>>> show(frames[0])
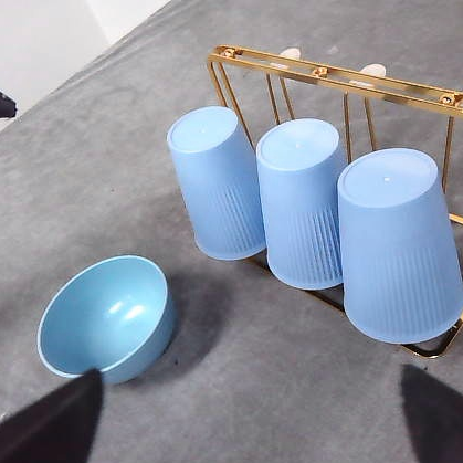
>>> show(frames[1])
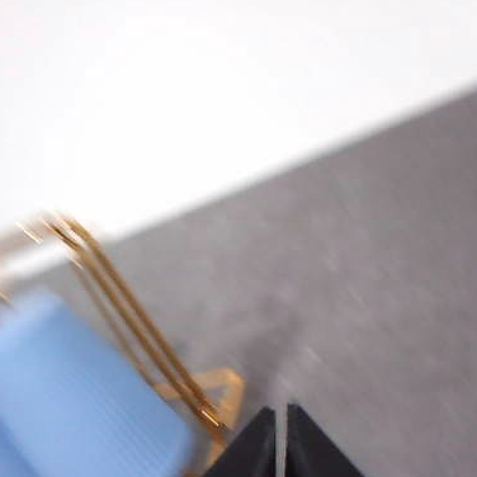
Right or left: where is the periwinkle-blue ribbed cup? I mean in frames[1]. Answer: left
